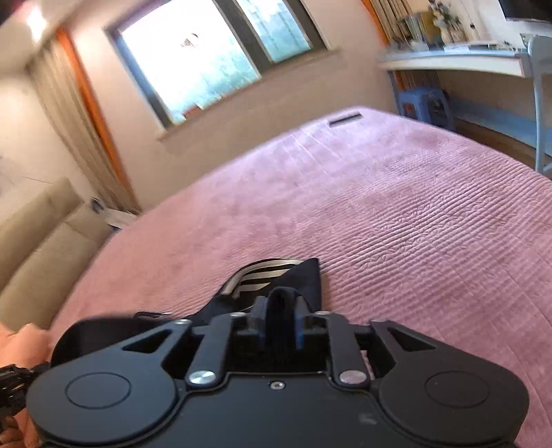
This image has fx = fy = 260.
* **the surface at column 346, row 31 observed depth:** 145.5 cm
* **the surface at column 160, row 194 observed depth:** 205.8 cm
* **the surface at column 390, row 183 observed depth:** 50.1 cm
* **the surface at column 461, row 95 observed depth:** 136.5 cm
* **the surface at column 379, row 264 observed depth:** 35.0 cm
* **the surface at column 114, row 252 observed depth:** 118.5 cm
